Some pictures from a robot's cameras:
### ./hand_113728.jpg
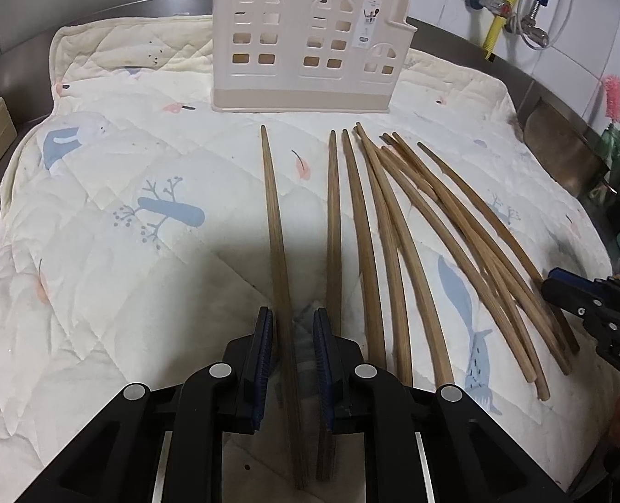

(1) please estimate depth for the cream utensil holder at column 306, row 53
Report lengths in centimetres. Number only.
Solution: 19.9
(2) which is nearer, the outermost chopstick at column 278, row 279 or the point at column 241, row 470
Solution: point at column 241, row 470
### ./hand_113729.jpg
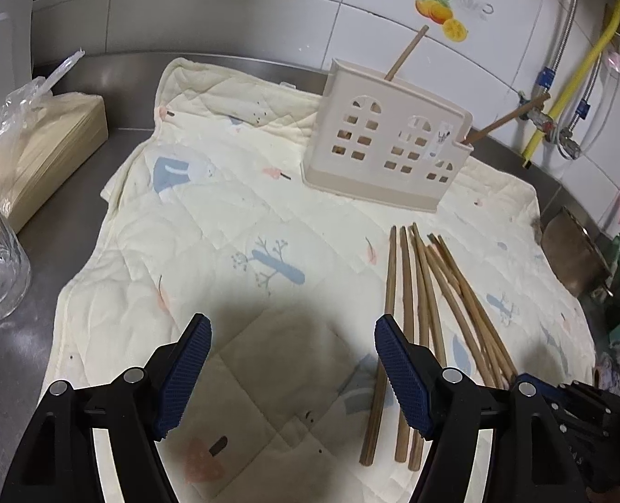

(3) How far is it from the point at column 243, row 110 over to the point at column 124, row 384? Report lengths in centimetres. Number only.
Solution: 34.2
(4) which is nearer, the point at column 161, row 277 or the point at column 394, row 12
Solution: point at column 161, row 277
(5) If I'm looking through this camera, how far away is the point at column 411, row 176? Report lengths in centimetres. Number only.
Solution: 31.2
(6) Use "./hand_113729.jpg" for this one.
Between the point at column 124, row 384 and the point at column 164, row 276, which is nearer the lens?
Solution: point at column 124, row 384
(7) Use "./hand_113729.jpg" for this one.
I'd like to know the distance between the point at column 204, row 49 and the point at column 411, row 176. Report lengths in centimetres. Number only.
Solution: 32.3
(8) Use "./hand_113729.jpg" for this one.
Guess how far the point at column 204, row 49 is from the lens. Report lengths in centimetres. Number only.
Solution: 29.4
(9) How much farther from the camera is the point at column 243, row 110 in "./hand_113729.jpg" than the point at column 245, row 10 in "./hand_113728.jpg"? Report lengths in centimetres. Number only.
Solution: 16.8
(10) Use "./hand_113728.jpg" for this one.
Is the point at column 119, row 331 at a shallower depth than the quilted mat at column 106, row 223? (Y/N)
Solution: Y
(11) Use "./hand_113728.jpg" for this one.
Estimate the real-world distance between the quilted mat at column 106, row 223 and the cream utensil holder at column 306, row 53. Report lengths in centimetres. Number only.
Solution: 20.5
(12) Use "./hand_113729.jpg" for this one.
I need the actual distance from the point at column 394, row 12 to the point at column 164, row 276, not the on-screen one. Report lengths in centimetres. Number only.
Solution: 42.5
